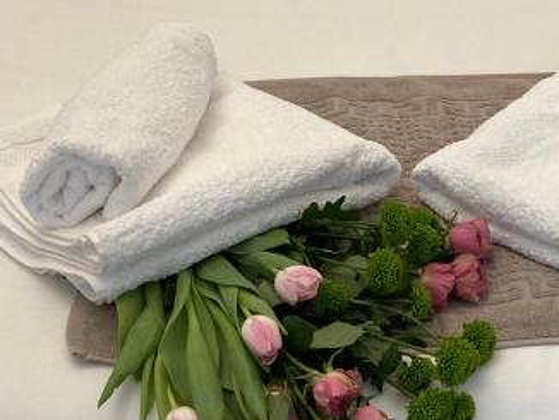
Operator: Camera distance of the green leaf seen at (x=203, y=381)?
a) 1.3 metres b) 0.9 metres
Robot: a
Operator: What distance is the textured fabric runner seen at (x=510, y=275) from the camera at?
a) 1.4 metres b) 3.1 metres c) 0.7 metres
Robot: a
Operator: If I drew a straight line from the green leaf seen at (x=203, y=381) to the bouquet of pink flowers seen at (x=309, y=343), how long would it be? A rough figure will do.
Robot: 0.1 metres.
